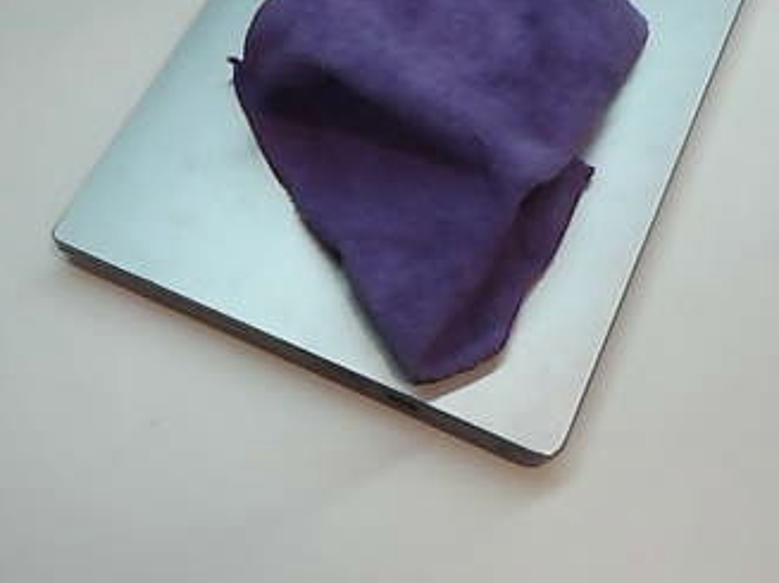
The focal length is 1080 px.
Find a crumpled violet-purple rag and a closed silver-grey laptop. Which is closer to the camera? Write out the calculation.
Crumpled violet-purple rag: at (441, 108), depth: about 40.7 cm
Closed silver-grey laptop: at (711, 39), depth: about 49.8 cm
Compare the depths: 40.7 < 49.8
Closer to the camera: crumpled violet-purple rag
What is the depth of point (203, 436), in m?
0.434
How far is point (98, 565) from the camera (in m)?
0.412
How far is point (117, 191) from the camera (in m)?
0.458
